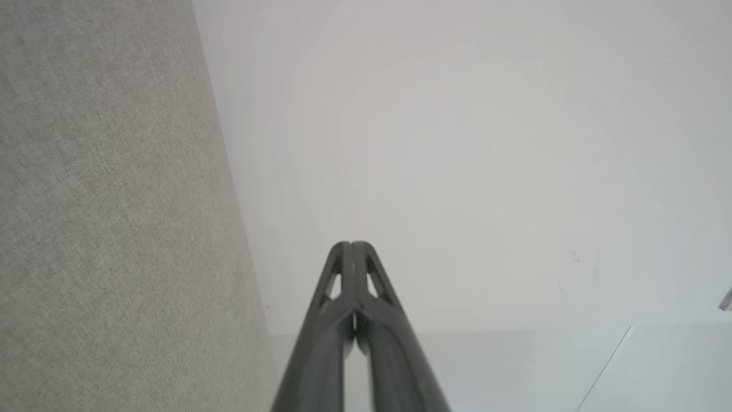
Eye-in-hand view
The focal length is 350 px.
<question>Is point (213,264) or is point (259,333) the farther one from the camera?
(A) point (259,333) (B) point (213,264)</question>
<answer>(A) point (259,333)</answer>
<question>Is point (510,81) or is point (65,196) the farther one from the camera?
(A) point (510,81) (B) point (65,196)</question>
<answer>(A) point (510,81)</answer>
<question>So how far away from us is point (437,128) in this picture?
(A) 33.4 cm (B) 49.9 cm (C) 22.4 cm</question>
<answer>(B) 49.9 cm</answer>
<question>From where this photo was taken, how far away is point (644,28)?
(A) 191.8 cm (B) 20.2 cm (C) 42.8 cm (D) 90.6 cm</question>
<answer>(C) 42.8 cm</answer>
